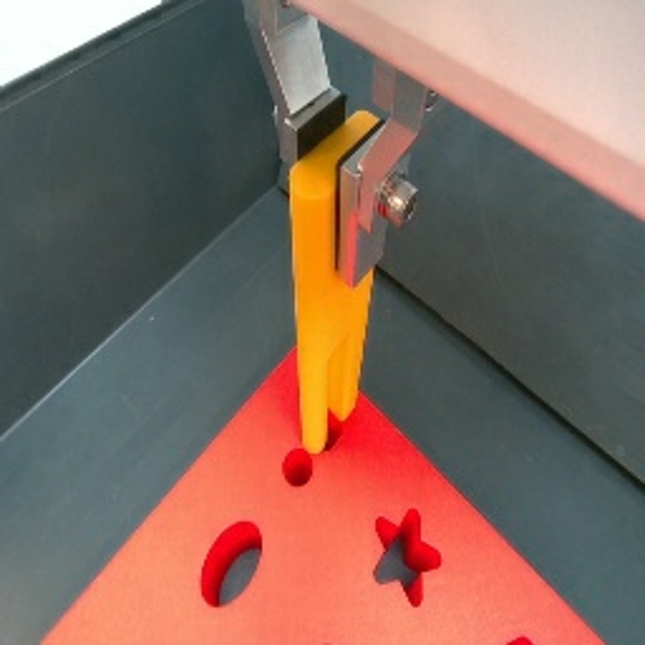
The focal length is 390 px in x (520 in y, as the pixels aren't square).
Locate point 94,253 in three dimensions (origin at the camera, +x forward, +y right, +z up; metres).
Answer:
(0.309, -0.175, 0.041)

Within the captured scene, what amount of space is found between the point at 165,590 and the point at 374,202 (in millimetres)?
186

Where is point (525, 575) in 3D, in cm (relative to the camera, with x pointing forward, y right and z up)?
(20.9, 11.3, -10.2)

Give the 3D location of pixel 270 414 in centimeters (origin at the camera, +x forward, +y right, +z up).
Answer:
(25.2, -2.8, -4.4)

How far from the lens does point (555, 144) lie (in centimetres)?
6.4

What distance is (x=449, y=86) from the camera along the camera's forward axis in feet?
0.235

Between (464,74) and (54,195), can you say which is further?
(54,195)

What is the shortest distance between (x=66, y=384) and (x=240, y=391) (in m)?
0.143

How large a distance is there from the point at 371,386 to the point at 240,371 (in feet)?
0.350

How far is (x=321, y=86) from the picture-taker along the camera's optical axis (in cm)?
13.0

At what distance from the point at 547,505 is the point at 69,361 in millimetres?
374

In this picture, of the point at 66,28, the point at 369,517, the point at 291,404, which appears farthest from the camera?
the point at 66,28

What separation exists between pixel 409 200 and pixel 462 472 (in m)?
0.216

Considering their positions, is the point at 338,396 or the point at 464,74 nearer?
the point at 464,74

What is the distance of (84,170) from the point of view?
0.939ft

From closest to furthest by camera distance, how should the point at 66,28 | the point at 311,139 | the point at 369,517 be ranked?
the point at 311,139 → the point at 369,517 → the point at 66,28

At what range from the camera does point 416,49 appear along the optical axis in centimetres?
7.3

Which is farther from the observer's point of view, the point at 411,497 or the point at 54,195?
the point at 54,195

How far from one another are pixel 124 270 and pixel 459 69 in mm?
322

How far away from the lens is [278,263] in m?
0.376

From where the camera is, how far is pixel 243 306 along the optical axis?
0.353m

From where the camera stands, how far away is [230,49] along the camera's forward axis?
33.8 centimetres

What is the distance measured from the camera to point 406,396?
312 mm
